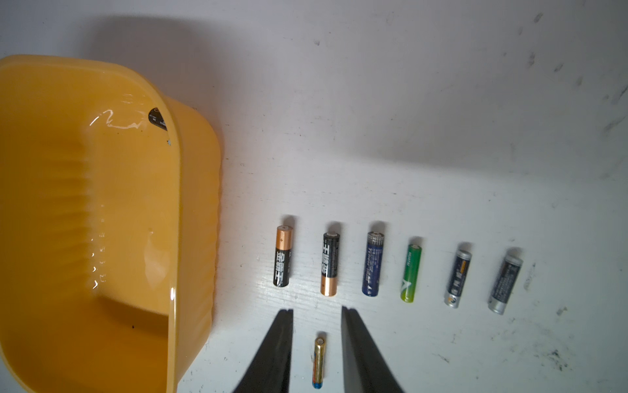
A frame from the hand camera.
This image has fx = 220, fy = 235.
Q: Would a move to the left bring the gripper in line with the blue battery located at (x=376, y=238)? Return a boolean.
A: False
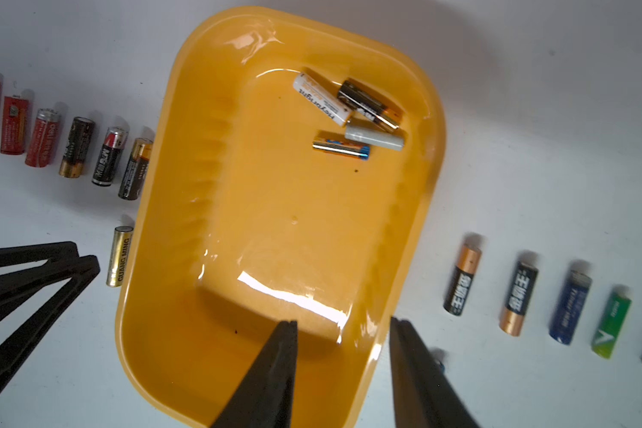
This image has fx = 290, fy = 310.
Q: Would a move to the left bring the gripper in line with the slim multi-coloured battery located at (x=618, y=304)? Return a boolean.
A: False
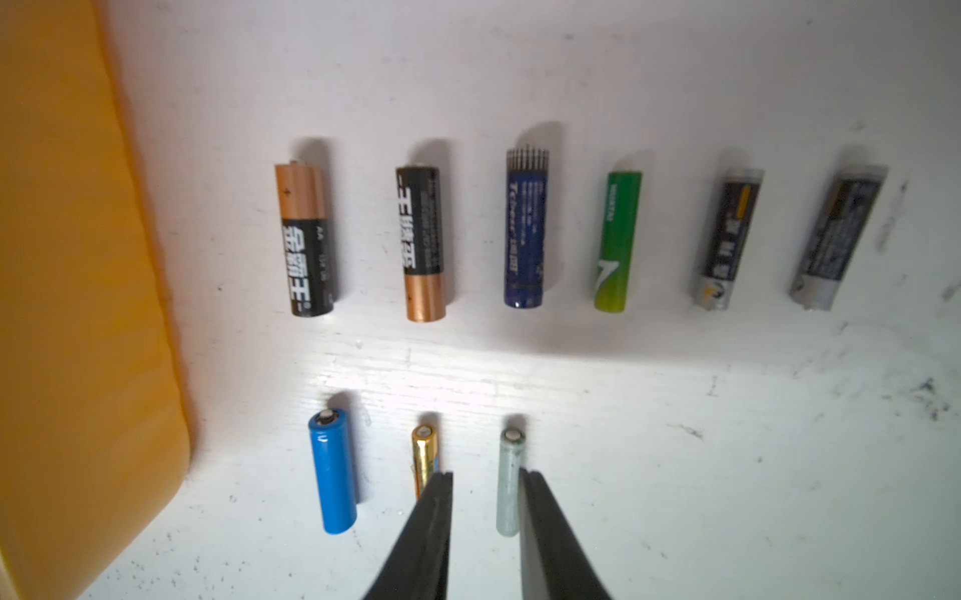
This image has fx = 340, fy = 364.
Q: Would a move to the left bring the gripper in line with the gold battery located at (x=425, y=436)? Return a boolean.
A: True
